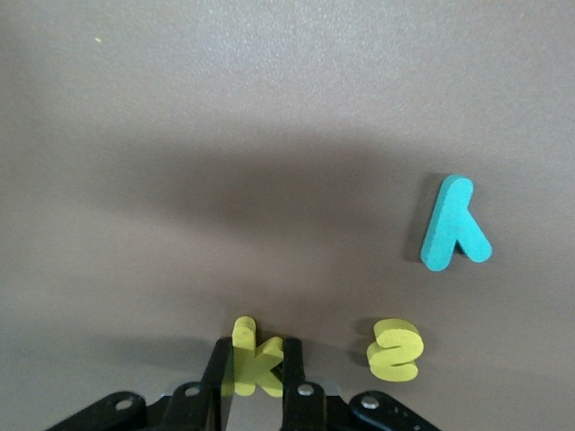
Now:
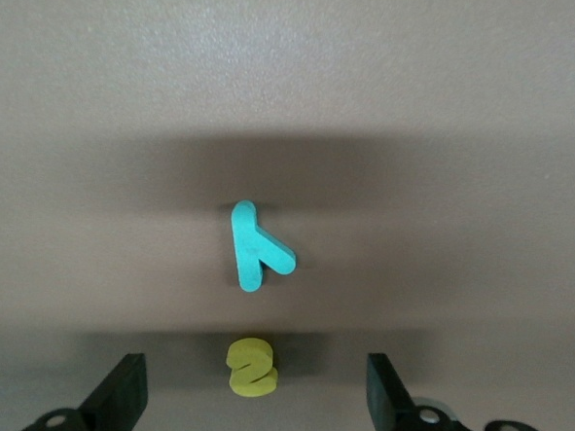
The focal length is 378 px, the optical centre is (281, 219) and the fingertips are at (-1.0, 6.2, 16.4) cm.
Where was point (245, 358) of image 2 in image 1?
[397, 339]
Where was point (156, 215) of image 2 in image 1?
[359, 164]
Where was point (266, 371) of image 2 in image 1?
[413, 357]
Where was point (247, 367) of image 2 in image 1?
[396, 348]
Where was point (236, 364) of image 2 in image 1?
[386, 343]
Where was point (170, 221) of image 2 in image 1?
[372, 175]
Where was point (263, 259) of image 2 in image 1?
[461, 240]
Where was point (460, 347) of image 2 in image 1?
out of view
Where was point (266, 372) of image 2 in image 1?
[412, 358]
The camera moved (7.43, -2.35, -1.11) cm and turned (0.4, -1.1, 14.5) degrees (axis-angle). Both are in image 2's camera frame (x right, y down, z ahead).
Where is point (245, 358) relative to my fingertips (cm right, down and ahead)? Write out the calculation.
In image 1: (397, 339)
Lens distortion: small
With the camera's turn undone = (397, 339) rotated by (-0.4, 1.1, -14.5) degrees = (432, 309)
Parallax in x = 432 - 245 = 187 px
Pixels from centre = 432 - 281 = 151 px
Depth = (focal length * move right - pixels from centre * move ahead) / parallax = (378 * 7.43 - 151 * (-1.11)) / 187 = (2808.54 - (-167.61)) / 187 = 2976.15 / 187 = 15.9 cm
Right of the camera = (x - centre x) * depth / focal length = (245 - 281) * 15.9 / 378 = -1.5 cm
Down from the camera = (y - centre y) * depth / focal length = (358 - 219) * 15.9 / 378 = 5.8 cm
Offset = (right, down, depth) - fingertips = (-1.5, 5.8, 15.9) - (-1.0, 6.2, 16.4) = (-0.5, -0.4, -0.5) cm
Between the fingers? yes
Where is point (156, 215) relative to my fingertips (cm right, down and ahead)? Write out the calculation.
In image 1: (359, 164)
Lens distortion: small
With the camera's turn undone = (359, 164) rotated by (-0.4, 1.1, -14.5) degrees = (350, 148)
Parallax in x = 350 - 156 = 194 px
Pixels from centre = 350 - 281 = 69 px
Depth = (focal length * move right - pixels from centre * move ahead) / parallax = (378 * 7.43 - 69 * (-1.11)) / 194 = (2808.54 - (-76.59)) / 194 = 2885.13 / 194 = 14.9 cm
Right of the camera = (x - centre x) * depth / focal length = (156 - 281) * 14.9 / 378 = -4.9 cm
Down from the camera = (y - centre y) * depth / focal length = (215 - 219) * 14.9 / 378 = -0.2 cm
Offset = (right, down, depth) - fingertips = (-4.9, -0.2, 14.9) - (-1.0, 6.2, 16.4) = (-3.9, -6.4, -1.5) cm
Between the fingers? no
